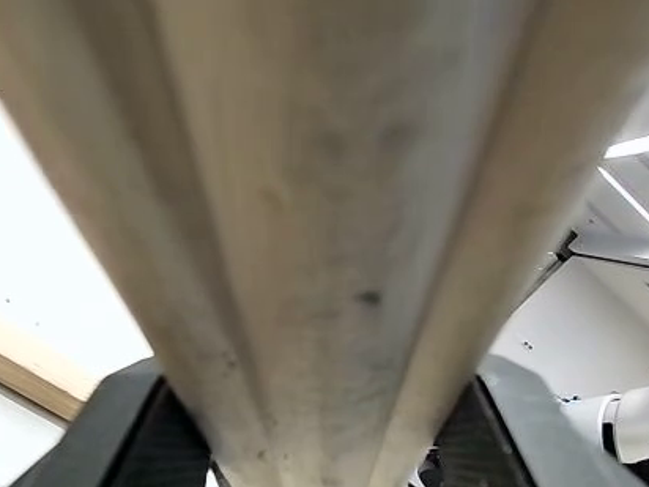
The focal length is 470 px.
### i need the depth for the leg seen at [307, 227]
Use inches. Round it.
2 inches

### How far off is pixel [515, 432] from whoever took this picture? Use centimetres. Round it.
6 centimetres

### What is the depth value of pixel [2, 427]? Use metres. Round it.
0.27 metres

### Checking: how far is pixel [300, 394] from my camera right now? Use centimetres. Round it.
6 centimetres

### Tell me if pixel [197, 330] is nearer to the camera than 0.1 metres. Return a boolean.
true

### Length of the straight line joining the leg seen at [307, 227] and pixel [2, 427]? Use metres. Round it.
0.31 metres

